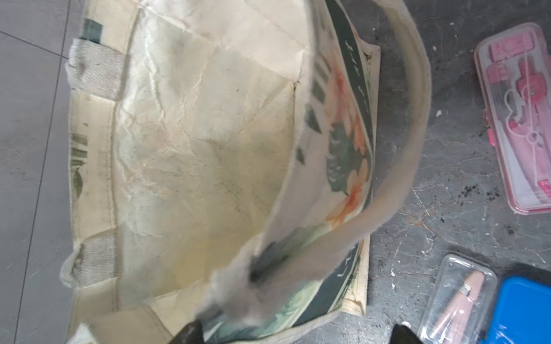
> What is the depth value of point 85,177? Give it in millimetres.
235
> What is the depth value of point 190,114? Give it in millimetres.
276
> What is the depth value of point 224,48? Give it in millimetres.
269
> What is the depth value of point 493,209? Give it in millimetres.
231
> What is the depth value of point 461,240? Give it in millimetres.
244
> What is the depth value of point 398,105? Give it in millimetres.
297
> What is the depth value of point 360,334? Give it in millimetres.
292
